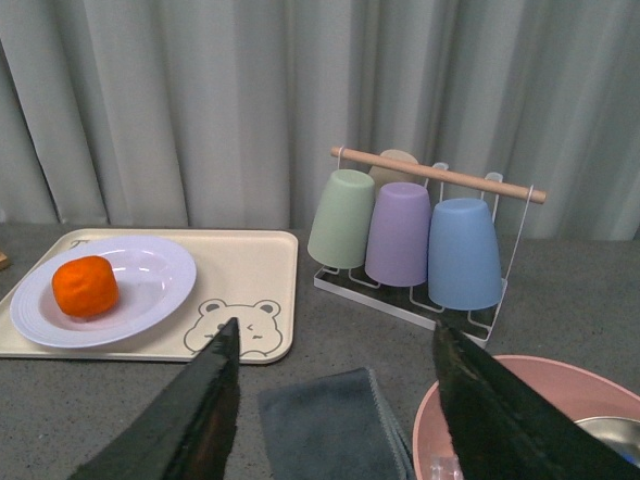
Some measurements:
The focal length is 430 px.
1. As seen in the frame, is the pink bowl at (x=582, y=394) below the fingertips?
yes
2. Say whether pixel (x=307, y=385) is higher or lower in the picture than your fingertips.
lower
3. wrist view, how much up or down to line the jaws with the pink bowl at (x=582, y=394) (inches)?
down 8.3
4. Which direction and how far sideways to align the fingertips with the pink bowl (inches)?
right 8.7
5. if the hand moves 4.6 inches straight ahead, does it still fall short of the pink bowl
yes
